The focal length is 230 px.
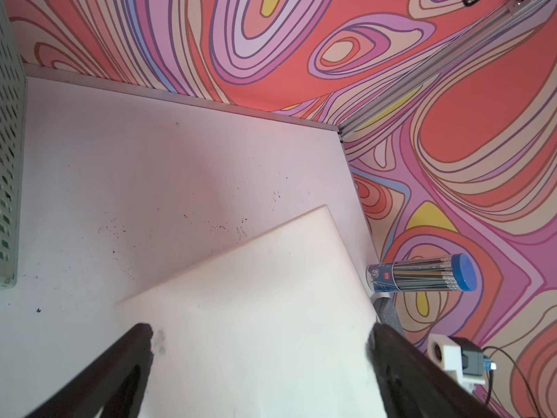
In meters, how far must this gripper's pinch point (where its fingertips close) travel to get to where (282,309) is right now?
0.077

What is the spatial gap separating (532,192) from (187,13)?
0.704m

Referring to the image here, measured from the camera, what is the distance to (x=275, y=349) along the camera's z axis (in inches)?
6.39

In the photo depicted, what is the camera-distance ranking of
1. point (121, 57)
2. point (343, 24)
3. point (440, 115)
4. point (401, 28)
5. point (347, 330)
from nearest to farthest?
point (347, 330) → point (121, 57) → point (343, 24) → point (401, 28) → point (440, 115)

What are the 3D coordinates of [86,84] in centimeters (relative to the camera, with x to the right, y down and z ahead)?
(-30.7, -18.6, 34.5)

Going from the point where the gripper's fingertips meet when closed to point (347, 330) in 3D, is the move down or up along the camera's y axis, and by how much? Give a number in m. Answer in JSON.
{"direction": "down", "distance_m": 0.039}

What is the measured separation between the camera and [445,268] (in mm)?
493

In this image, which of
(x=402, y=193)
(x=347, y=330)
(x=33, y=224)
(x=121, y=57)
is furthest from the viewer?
(x=402, y=193)

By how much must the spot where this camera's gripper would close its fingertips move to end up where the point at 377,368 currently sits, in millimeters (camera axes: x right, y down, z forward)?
(46, 9, -1)

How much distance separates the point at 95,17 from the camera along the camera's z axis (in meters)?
0.294

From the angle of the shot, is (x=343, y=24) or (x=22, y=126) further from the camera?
(x=343, y=24)

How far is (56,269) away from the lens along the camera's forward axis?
10.23 inches

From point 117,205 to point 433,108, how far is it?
0.728 metres

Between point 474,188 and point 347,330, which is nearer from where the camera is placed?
point 347,330

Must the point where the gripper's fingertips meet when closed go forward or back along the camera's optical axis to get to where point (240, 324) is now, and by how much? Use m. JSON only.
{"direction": "forward", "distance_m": 0.062}

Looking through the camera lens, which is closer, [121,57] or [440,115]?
[121,57]

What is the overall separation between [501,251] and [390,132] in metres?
0.369

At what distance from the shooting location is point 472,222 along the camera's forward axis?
0.579 metres

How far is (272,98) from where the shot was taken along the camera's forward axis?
1.845 feet

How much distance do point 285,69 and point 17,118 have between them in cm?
44.1

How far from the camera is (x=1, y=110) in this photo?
0.210m

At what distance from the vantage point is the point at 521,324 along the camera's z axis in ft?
1.743

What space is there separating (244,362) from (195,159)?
342 millimetres

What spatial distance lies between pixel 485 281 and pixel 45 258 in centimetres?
81.1

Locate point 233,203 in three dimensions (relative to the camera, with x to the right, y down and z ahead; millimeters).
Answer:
(-87, -9, 439)

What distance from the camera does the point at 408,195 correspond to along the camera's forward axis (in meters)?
0.680

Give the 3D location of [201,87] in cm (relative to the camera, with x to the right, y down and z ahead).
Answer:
(-15.8, -23.2, 46.0)
